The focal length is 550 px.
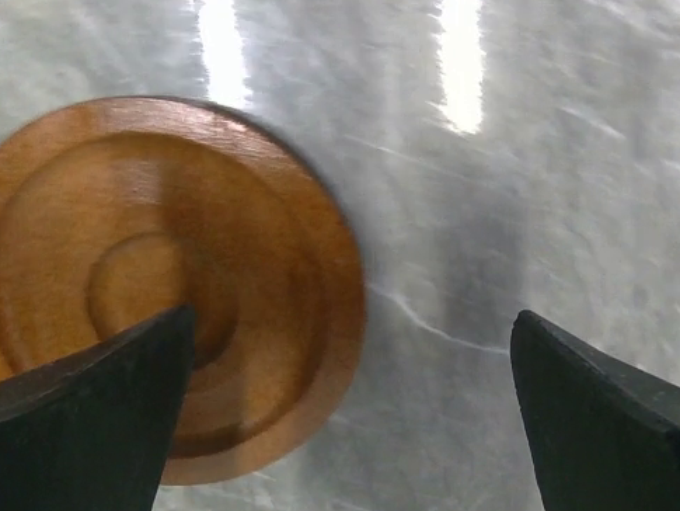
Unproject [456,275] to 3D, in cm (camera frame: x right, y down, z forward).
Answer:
(3.3, 0.6, 15.3)

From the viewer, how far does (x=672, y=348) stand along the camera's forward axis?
0.158m

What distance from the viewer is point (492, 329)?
15.8cm

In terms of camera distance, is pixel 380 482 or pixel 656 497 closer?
pixel 656 497

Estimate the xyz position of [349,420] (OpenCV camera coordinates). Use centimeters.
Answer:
(0.3, 5.0, 16.8)

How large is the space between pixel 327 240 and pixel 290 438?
6.0 centimetres

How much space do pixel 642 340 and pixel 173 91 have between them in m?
0.149

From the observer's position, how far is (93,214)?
14.3cm

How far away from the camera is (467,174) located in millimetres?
145

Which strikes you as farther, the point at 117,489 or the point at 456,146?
the point at 456,146

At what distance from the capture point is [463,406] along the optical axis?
166mm

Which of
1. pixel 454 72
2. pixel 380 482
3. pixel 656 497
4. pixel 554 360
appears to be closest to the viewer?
pixel 656 497

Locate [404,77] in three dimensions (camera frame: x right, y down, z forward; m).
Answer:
(0.017, -0.045, 0.139)

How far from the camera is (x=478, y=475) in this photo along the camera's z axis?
6.80 inches

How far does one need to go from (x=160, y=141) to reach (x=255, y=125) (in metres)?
0.024

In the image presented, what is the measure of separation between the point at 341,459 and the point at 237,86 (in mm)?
115

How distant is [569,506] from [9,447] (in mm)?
94

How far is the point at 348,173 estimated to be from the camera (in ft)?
0.480

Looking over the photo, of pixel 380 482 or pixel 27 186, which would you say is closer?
pixel 27 186

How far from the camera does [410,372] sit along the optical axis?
16.3cm

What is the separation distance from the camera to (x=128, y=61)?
140 millimetres

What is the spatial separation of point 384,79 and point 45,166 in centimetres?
8.6

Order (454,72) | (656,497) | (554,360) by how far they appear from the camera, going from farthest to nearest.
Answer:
1. (454,72)
2. (554,360)
3. (656,497)
